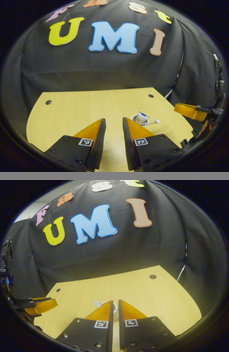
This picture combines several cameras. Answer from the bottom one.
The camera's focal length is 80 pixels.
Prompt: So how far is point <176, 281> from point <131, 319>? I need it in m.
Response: 0.489 meters

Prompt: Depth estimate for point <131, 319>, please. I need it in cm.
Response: 7.2 centimeters

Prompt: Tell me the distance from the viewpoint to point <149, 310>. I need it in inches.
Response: 11.0 inches

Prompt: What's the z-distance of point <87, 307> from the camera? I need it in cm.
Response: 37.3 centimeters

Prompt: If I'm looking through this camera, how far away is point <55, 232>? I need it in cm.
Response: 42.4 centimeters

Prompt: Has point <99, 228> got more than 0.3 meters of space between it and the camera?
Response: yep

